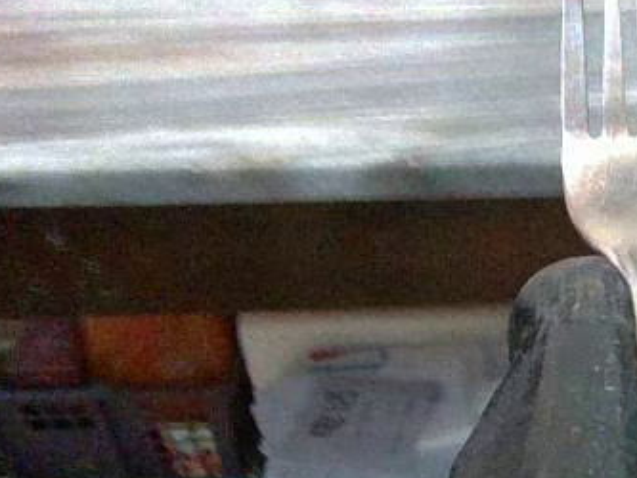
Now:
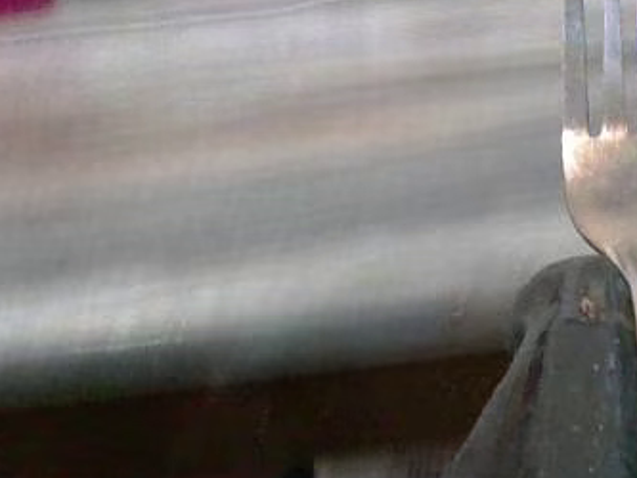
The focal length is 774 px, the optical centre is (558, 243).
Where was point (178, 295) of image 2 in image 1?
[1, 137]
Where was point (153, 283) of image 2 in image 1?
out of view
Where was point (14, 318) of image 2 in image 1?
out of view
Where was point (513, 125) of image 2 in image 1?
[315, 56]
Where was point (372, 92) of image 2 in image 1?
[226, 28]
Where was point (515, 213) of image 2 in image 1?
[268, 108]
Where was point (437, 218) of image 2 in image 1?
[210, 107]
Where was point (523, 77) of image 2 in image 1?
[352, 26]
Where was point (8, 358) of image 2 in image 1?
out of view
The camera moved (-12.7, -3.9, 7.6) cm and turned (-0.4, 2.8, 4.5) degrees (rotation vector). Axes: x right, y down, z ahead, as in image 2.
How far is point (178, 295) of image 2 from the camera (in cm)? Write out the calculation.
Match in image 1: (1, 137)
Lens distortion: small
With the camera's turn undone = (1, 137) rotated by (0.4, -2.8, -4.5) degrees = (-66, 175)
Disparity in x = -66 - 178 = -244 px
Pixels from centre = -66 - 558 = -624 px
Depth = (focal length * move right - pixels from centre * move ahead) / disparity = (774 * (-12.7) - (-624) * 7.6) / (-244) = (-9829.8 - (-4742.4)) / (-244) = -5087.4 / (-244) = 20.8 cm
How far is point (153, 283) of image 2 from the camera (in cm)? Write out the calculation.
Match in image 1: out of view, so can't triangulate
Estimated depth: about 21.0 cm
